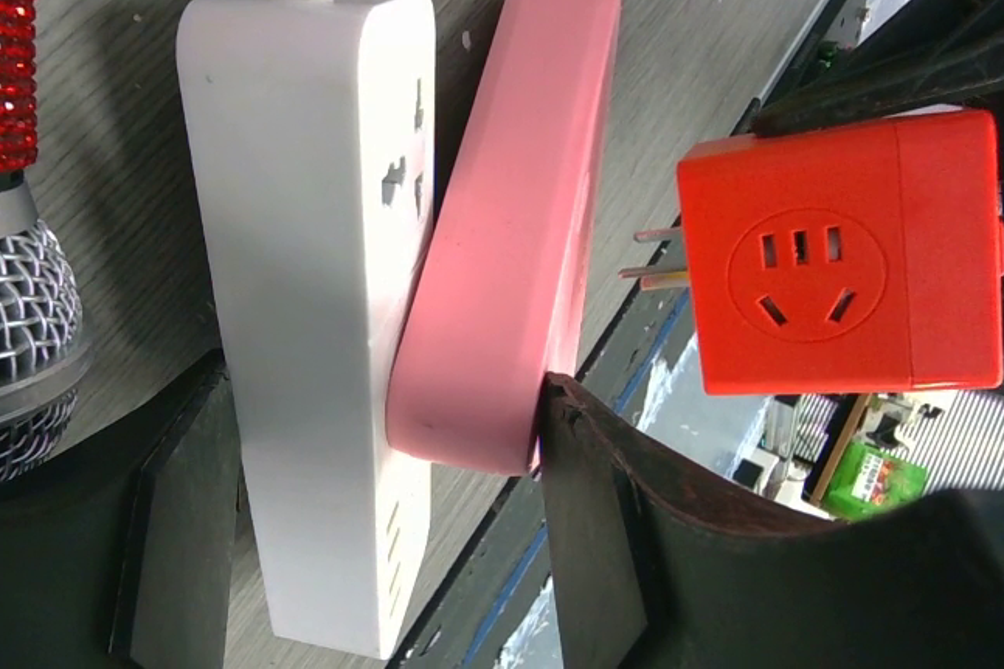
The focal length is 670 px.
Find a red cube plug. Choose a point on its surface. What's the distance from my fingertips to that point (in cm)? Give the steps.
Where the fingertips would meet: pixel (398, 380), depth ≈ 14.9 cm
Red cube plug: pixel (844, 225), depth ≈ 14.3 cm
Forward = object depth − fingertip depth = 14.3 − 14.9 = -0.6 cm
Right of the fingertips ≈ 9.6 cm
Down from the fingertips ≈ -3.4 cm
Total distance = √(forward² + right² + down²) = √((-0.6)² + 9.6² + (-3.4)²) = 10.2 cm
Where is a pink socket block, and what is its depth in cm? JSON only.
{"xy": [492, 331], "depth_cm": 13.7}
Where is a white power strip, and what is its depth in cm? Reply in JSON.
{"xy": [304, 64], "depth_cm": 10.0}
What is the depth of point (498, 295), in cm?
14.0
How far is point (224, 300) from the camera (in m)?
0.122
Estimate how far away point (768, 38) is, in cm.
37.7
